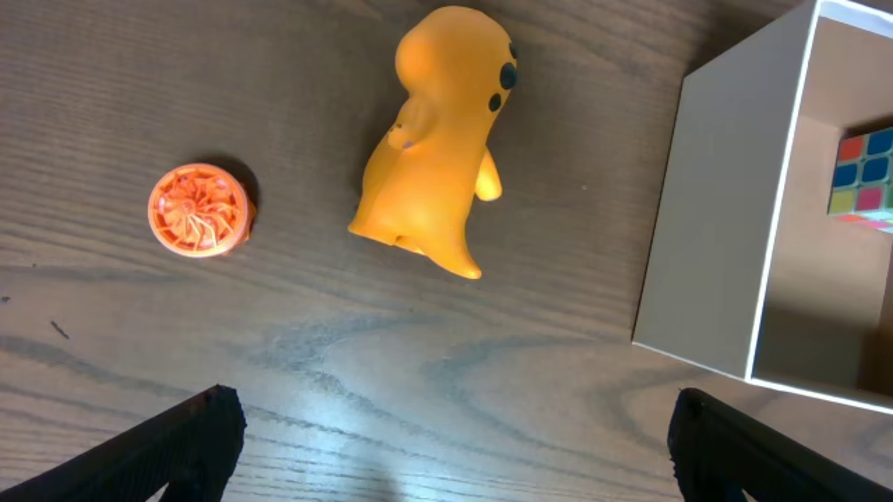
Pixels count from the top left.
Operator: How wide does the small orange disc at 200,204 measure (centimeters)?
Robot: About 5.2 cm.
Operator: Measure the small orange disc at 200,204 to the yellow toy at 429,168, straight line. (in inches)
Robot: About 5.1 in.
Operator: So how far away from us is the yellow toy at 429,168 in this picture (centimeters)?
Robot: About 22.1 cm.
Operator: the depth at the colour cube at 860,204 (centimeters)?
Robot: About 29.6 cm.
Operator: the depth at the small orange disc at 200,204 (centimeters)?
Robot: About 24.6 cm.
